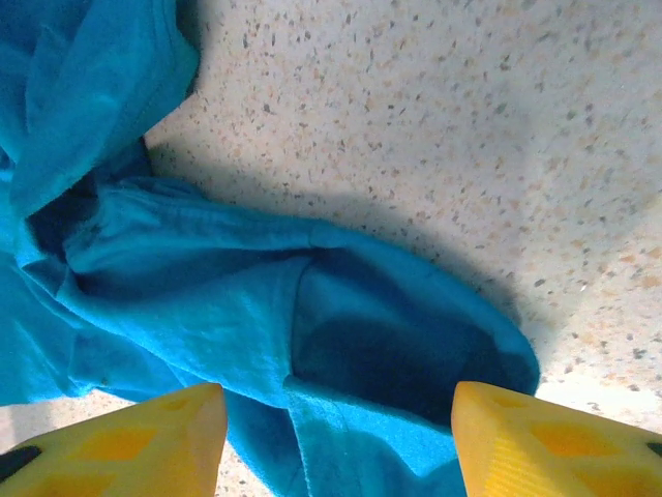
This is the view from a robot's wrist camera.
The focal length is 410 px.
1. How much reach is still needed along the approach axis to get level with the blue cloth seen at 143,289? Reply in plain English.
About 89 mm.
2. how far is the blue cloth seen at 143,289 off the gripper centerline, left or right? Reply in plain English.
It comes to 88 mm left.
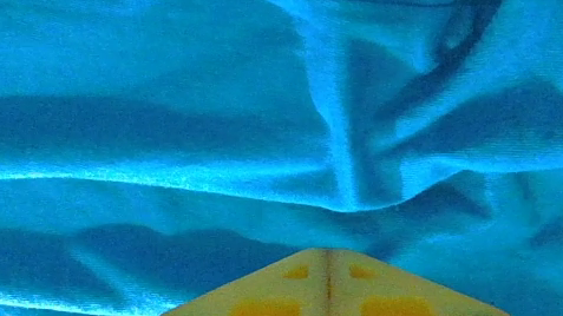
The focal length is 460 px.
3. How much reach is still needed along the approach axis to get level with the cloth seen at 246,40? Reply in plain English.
About 55 mm.
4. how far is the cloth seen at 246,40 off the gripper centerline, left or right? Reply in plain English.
It comes to 23 mm left.
